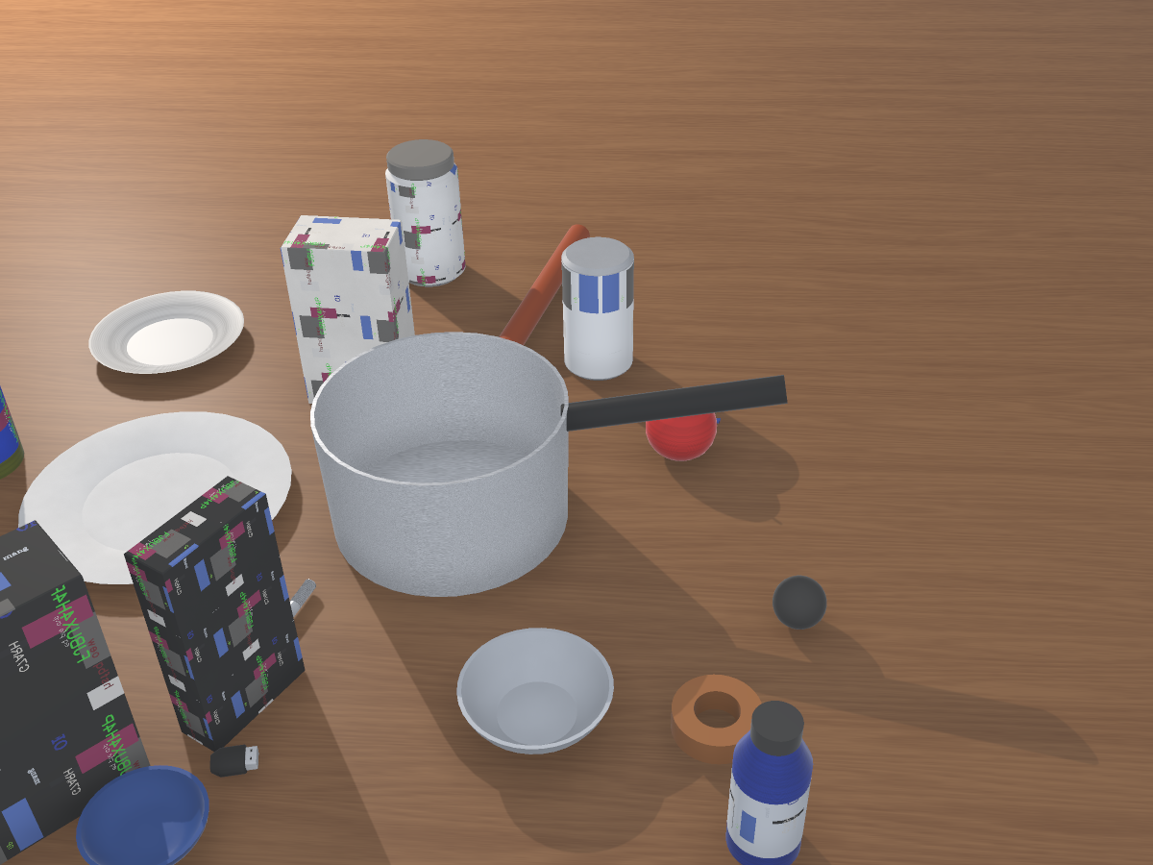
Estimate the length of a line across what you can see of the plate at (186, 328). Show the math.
Real size ≈ 14.8 cm
Edges: (90, 346), (243, 318)
Apparent size = √((243 − 90)² + (346 − 318)²) = 156 px
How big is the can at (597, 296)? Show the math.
Real size ≈ 13.3 cm
Edges: (597, 237), (597, 380)
Apparent size = 380 − 237 = 143 px
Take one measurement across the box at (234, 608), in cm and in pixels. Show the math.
Real size ≈ 9.5 cm
Edges: (151, 636), (287, 592)
Apparent size = √((287 − 151)² + (636 − 592)²) = 143 px
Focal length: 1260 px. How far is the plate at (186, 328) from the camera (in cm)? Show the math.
Distance = focal length × real size / apparent size = 1260 × 14.8 / 156 = 119.5 cm
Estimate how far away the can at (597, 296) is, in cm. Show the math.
Distance = focal length × real size / apparent size = 1260 × 13.3 / 143 = 117.2 cm
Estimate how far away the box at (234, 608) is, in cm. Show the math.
Distance = focal length × real size / apparent size = 1260 × 9.5 / 143 = 83.7 cm
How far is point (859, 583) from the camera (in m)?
0.975
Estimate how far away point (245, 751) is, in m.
0.847
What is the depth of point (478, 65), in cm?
182.1
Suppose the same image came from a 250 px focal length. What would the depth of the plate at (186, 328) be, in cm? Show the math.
Distance = focal length × real size / apparent size = 250 × 14.8 / 156 = 23.7 cm
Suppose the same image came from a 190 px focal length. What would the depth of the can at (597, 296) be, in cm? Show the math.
Distance = focal length × real size / apparent size = 190 × 13.3 / 143 = 17.7 cm
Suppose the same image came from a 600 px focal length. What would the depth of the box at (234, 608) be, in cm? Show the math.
Distance = focal length × real size / apparent size = 600 × 9.5 / 143 = 39.9 cm
